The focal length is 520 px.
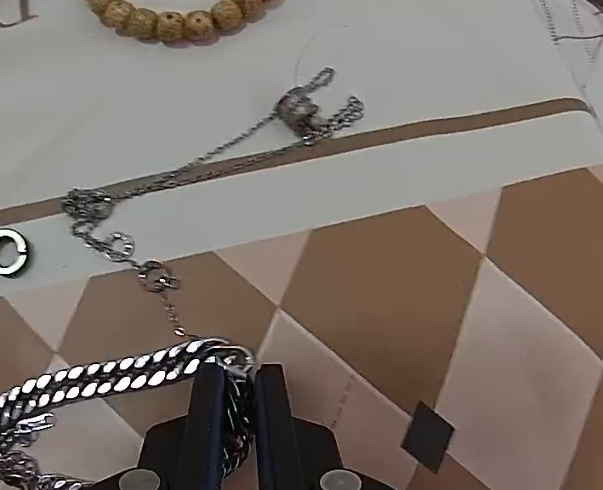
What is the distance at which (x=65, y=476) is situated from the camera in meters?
0.12

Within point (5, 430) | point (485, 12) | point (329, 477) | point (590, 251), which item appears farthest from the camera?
point (485, 12)

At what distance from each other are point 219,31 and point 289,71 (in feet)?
0.09

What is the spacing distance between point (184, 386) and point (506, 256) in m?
0.10

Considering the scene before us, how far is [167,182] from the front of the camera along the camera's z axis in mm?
142

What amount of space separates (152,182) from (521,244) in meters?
0.11

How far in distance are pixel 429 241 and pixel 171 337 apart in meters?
0.07

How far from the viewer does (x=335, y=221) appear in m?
0.14

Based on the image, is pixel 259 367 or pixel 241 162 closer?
pixel 259 367

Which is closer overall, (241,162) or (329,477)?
(329,477)

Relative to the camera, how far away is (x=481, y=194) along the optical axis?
151mm

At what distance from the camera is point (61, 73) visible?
0.15 metres

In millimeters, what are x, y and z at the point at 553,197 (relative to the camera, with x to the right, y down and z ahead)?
(80, -15, 153)

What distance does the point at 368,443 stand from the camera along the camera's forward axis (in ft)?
0.42

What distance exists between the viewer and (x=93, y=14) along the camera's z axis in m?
0.16

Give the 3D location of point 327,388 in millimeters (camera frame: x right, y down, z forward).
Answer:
(7, 37, 132)

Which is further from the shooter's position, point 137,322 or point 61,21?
point 61,21

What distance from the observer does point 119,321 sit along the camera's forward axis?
0.430 feet

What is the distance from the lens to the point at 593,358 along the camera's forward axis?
14.1 centimetres

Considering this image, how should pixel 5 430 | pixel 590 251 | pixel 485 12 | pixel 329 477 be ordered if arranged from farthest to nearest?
pixel 485 12 > pixel 590 251 > pixel 5 430 > pixel 329 477

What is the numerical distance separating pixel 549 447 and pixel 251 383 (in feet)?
0.29

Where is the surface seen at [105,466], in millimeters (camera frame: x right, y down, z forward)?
(-49, 58, 120)

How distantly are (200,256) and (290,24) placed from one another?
8.2 centimetres
